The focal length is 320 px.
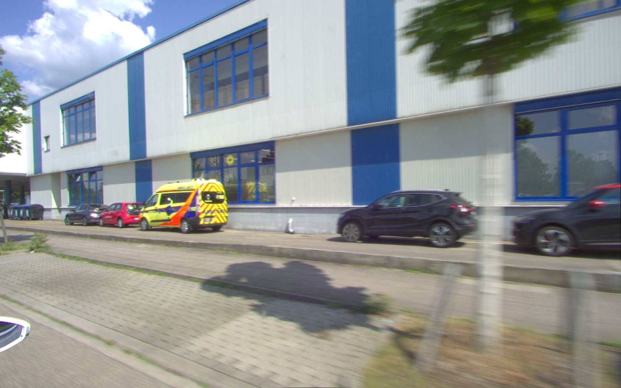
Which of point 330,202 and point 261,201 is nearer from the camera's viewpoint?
point 330,202

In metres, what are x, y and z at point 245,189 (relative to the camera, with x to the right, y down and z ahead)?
(-3.55, -0.54, 17.11)

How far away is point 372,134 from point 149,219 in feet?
38.4

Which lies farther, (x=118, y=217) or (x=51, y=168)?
(x=51, y=168)

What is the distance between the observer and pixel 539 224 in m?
7.43

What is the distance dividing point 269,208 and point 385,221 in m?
6.85

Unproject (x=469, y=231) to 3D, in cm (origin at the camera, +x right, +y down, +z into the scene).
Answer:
(423, 81, 849)

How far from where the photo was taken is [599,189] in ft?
24.2

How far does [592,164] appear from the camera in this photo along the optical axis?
8.81 metres

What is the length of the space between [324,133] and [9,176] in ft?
129

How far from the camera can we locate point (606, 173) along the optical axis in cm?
868

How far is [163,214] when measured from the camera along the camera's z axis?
1539 cm

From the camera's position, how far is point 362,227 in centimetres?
1003

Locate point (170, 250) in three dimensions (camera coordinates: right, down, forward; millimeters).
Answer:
(-3755, 1307, 8478)

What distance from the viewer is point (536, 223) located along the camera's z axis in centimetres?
745

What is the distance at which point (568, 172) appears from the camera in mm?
9093

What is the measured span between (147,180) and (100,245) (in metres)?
12.0

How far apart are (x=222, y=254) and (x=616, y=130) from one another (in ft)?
35.6

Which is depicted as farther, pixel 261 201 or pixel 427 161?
pixel 261 201

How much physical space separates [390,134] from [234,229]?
899 centimetres

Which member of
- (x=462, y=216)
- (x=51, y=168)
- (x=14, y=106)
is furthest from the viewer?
(x=51, y=168)

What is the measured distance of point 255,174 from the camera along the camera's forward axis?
1553 cm

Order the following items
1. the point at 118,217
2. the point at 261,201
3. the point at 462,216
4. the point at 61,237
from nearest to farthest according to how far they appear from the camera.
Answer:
the point at 462,216 < the point at 61,237 < the point at 261,201 < the point at 118,217
